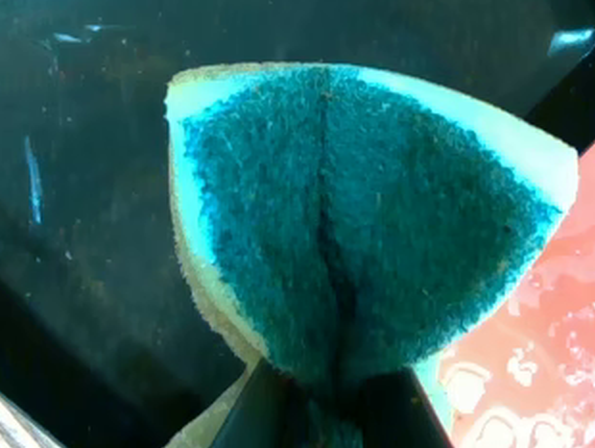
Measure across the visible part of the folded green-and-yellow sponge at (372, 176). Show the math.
Actual size ≈ 4.0 cm
Edges: (369, 68), (379, 374)
Size in pixels = √((379 − 369)² + (374 − 68)²) = 306 px
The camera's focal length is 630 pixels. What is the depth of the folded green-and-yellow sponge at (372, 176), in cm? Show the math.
Depth = focal length × actual size / size in pixels = 630 × 4.0 / 306 = 8.2 cm
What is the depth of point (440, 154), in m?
0.08
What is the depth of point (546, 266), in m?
0.28
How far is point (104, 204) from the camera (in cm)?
21.6
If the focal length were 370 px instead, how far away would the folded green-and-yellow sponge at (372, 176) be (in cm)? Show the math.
Depth = focal length × actual size / size in pixels = 370 × 4.0 / 306 = 4.8 cm
